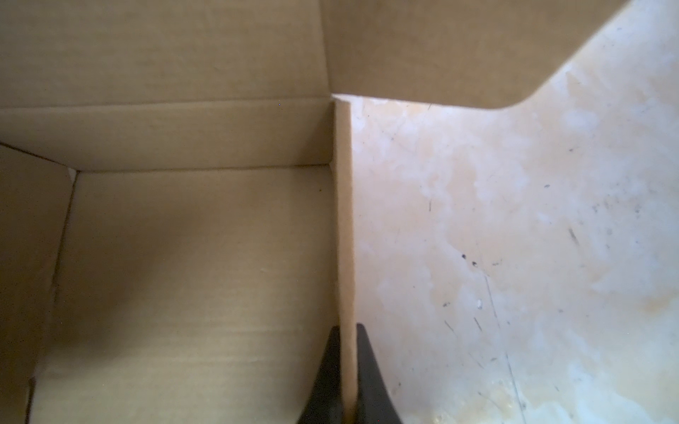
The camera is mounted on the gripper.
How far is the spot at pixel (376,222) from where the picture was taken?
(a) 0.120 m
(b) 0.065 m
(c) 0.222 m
a
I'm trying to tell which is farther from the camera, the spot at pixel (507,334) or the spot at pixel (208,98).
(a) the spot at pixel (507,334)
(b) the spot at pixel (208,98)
a
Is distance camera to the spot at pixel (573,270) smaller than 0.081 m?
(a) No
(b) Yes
a
